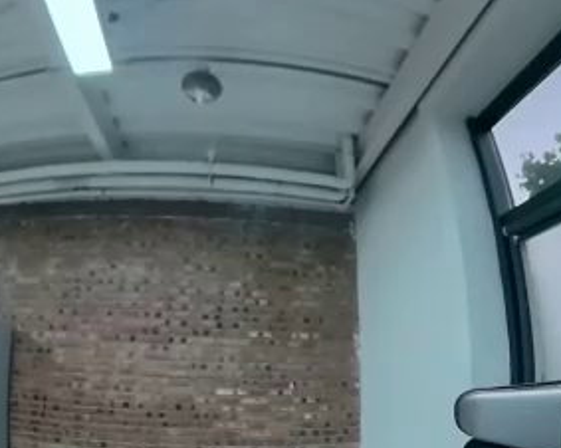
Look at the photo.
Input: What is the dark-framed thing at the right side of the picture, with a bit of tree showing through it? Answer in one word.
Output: Window
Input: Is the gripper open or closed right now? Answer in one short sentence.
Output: I can't tell, because the gripper's jaws aren't clearly in view.
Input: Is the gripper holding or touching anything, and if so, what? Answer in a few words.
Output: Nothing that can be seen
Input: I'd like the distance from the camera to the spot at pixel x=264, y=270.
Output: 2.14 meters.
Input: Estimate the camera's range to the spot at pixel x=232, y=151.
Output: 2.35 meters.
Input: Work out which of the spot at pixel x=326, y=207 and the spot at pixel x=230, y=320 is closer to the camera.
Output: The spot at pixel x=230, y=320.
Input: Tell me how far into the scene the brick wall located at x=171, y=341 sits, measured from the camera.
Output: 1.80 meters.
